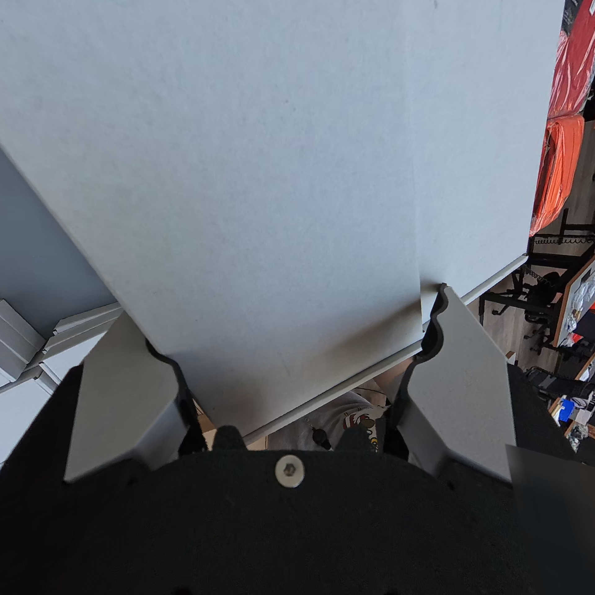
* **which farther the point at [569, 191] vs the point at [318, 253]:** the point at [569, 191]
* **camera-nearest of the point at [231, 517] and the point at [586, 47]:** the point at [231, 517]
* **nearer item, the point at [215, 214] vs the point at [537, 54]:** the point at [215, 214]
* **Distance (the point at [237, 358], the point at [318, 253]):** 47 mm
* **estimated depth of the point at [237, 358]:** 89 mm
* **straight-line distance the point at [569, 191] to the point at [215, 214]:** 1326 mm
